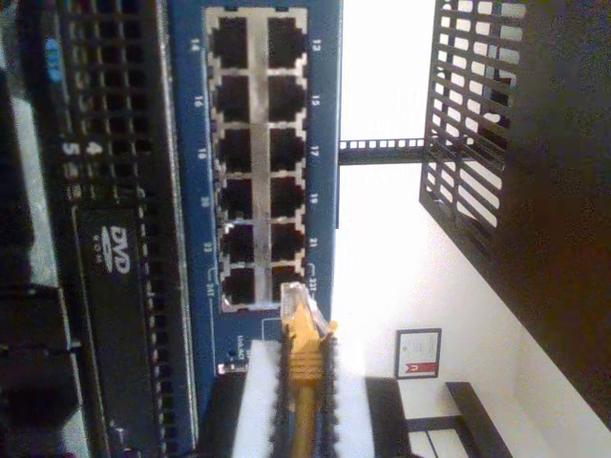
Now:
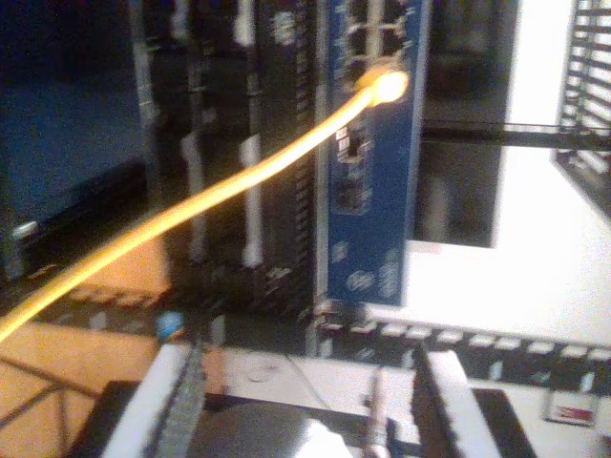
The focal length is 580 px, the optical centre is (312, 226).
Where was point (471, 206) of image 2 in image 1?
hidden
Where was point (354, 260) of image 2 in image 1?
out of view
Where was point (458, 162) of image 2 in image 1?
hidden
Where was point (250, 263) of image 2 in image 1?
out of view
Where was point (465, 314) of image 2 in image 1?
hidden
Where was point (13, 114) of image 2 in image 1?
out of view
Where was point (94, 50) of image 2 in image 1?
out of view
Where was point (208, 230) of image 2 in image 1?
out of view
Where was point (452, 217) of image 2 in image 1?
hidden
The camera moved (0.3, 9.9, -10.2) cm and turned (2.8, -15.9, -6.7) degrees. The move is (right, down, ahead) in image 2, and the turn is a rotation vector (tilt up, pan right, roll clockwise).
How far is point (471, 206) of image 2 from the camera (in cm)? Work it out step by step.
Match in image 1: hidden, so can't triangulate
Estimated depth ≈ 244.2 cm
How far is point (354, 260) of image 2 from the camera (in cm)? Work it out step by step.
Match in image 1: out of view, so can't triangulate
Estimated depth ≈ 31.3 cm
